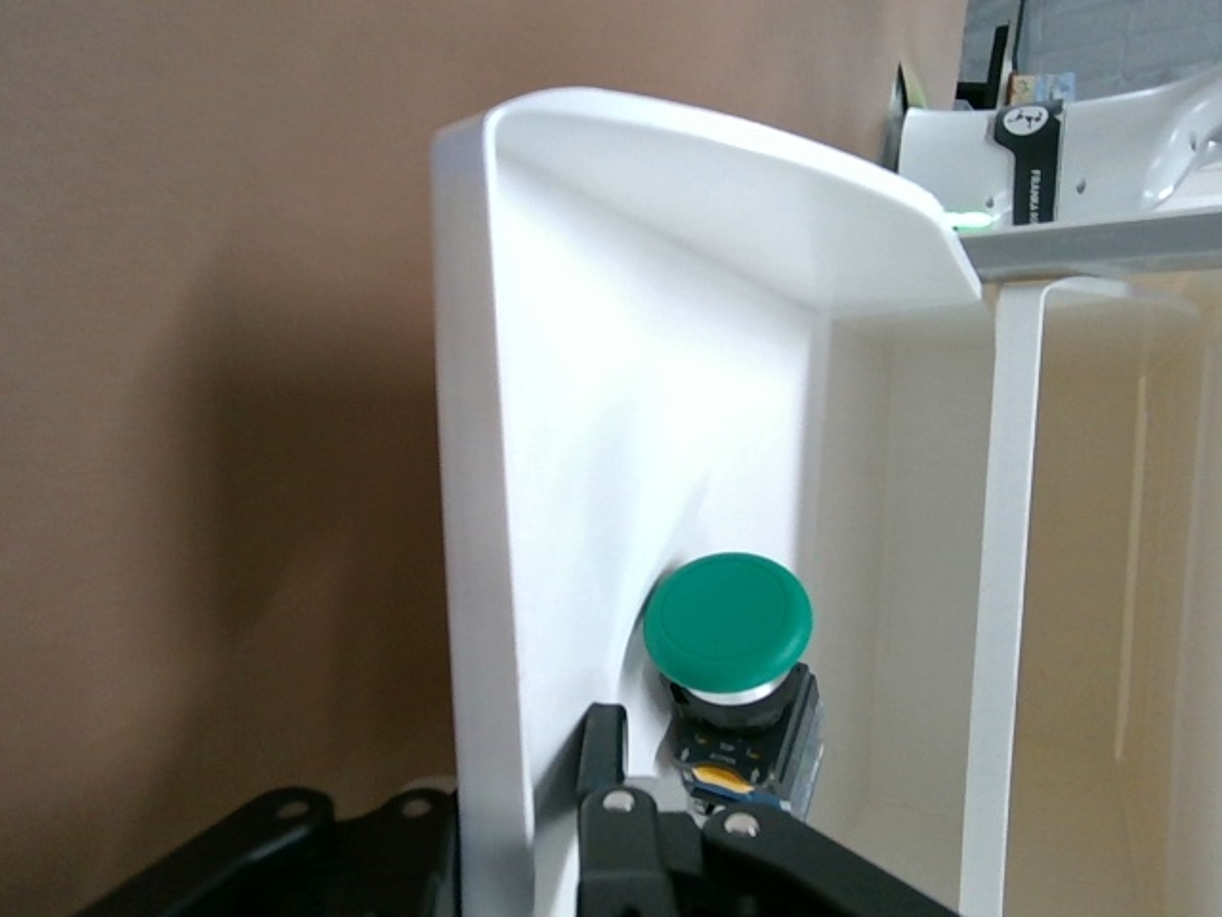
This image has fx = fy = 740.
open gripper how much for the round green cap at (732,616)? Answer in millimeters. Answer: 38 millimeters
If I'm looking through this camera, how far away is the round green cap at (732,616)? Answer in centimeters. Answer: 16.8 centimeters
